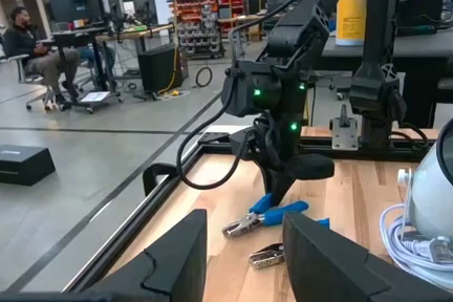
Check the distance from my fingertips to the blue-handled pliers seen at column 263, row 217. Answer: 16.3 inches
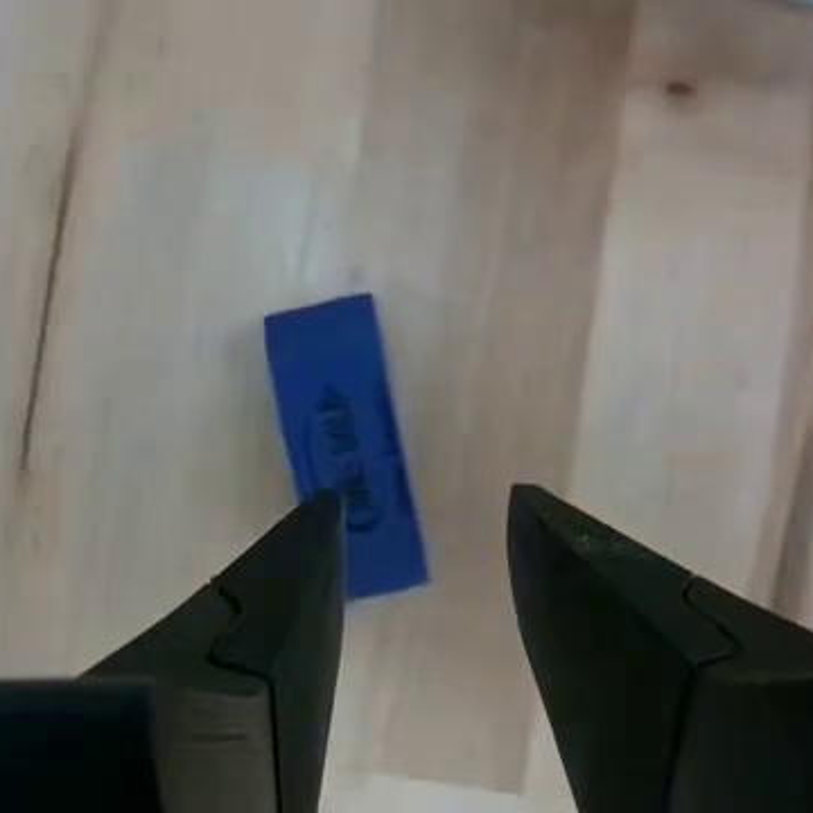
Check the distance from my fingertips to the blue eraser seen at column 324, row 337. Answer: 1.3 inches
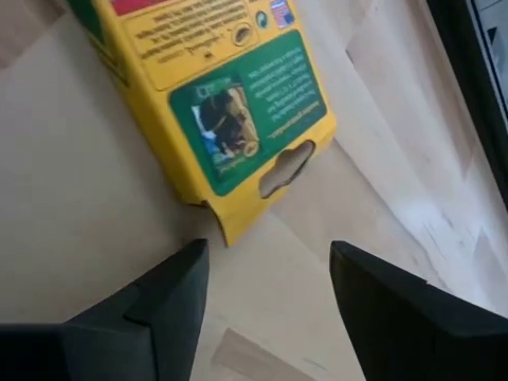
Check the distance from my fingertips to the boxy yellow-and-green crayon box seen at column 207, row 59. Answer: 2.4 inches
